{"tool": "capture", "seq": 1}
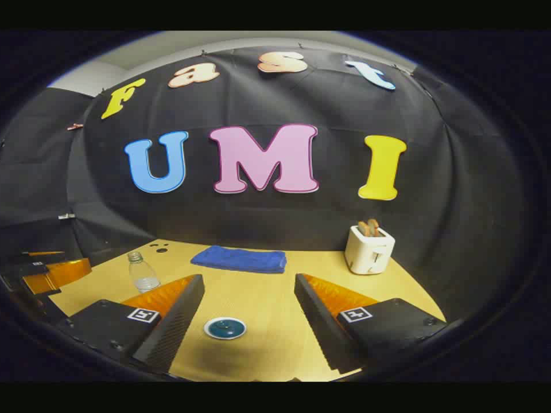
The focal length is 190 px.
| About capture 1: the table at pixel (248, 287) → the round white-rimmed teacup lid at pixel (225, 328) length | 21cm |
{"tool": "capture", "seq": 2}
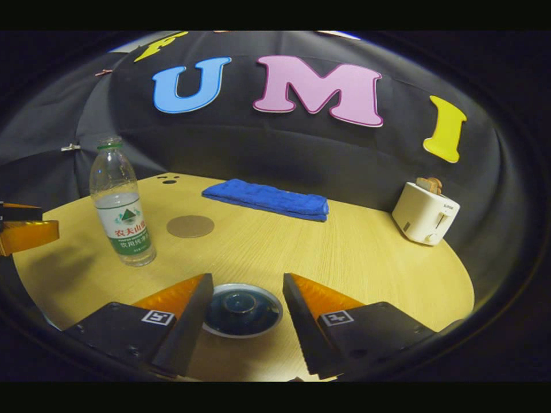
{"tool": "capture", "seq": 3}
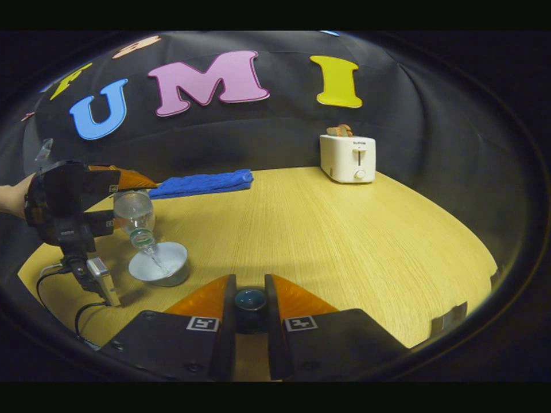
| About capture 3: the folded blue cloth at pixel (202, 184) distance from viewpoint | 56cm |
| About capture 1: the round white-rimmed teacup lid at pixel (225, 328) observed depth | 31cm |
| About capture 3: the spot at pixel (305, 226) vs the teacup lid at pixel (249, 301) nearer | The teacup lid at pixel (249, 301) |
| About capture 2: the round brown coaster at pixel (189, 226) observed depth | 36cm |
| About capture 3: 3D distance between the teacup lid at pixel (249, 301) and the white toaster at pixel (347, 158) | 51cm |
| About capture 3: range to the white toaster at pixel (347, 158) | 49cm |
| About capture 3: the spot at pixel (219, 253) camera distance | 28cm |
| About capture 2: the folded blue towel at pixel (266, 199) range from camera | 52cm |
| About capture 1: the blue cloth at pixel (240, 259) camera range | 67cm |
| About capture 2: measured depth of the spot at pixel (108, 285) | 16cm |
